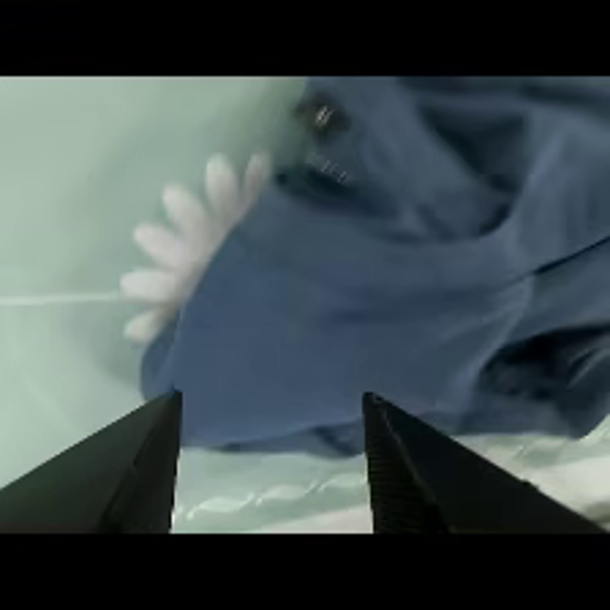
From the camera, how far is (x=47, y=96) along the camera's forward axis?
0.24 m

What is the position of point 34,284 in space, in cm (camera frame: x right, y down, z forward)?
(-9.6, -1.2, 25.0)

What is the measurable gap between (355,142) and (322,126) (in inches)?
0.61

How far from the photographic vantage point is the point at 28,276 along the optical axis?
0.25 metres

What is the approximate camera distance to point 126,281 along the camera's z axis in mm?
264

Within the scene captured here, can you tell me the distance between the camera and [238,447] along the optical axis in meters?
0.31

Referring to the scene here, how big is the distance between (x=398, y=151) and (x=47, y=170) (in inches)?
5.60

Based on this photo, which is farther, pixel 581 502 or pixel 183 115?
pixel 581 502

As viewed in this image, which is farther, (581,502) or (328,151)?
(581,502)

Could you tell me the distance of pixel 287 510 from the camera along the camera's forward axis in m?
0.33

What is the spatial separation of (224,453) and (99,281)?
101 millimetres

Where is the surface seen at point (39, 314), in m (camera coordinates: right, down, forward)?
(-0.095, 0.000, 0.254)

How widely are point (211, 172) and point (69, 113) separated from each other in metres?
0.06

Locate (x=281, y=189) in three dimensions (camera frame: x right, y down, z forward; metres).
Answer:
(-0.001, -0.053, 0.276)

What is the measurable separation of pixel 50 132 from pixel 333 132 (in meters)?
0.11

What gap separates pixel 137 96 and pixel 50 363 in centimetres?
11.0

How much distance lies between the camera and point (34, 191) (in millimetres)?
242

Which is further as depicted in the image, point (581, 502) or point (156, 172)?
point (581, 502)

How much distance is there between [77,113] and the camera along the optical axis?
0.24m

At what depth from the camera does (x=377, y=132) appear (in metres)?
0.28

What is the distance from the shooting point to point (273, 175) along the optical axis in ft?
0.91
